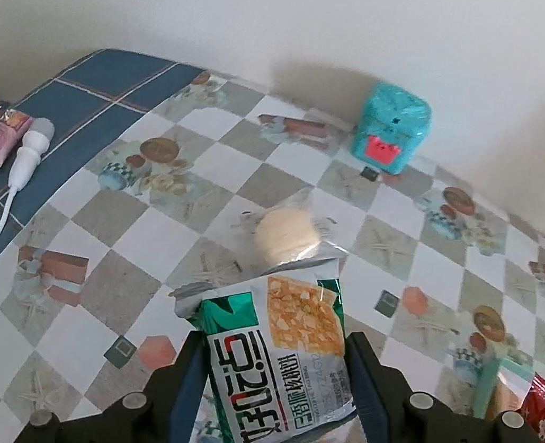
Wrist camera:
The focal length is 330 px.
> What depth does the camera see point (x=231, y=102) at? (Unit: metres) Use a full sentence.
The z-distance from the camera to point (x=231, y=102) is 0.448m.
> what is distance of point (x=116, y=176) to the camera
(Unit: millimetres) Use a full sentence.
Point (x=116, y=176) is at a depth of 343mm.
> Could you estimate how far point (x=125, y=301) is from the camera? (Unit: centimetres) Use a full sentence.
Point (x=125, y=301) is at a depth of 25.9cm.
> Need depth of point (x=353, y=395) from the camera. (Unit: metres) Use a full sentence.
Seen from the camera, point (x=353, y=395) lies at a depth of 0.096m.
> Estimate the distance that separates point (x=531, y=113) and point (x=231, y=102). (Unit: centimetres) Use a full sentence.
Measured in 3D, the distance from point (x=531, y=113) to point (x=231, y=102) is 41.8cm.
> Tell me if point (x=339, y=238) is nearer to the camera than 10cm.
No.
